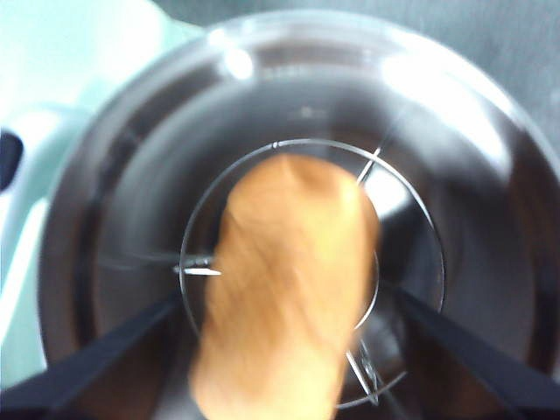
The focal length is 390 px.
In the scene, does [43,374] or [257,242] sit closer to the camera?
[43,374]

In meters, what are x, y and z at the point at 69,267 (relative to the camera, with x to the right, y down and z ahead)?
(-0.066, 0.018, 0.119)

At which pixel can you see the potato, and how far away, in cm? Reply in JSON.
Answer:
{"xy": [289, 288], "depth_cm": 11.1}

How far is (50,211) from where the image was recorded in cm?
11.2

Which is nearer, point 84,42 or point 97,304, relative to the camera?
point 97,304

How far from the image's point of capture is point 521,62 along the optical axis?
0.23 meters

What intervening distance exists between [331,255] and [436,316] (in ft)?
0.10

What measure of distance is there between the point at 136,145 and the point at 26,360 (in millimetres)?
116

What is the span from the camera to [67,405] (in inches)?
2.70

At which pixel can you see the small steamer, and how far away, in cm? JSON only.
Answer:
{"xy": [79, 263], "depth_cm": 12.2}

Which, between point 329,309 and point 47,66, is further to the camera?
point 47,66

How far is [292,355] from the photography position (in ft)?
0.36

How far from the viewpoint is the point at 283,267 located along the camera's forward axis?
0.368 feet

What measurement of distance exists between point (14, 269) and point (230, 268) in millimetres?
102

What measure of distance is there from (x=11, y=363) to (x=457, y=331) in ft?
0.57

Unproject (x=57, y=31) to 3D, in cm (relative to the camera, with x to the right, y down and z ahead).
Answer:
(-10.0, -7.8, 17.2)

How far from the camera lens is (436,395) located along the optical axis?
93mm

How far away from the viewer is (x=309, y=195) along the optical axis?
0.12 meters

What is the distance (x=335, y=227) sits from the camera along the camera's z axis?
4.45 inches
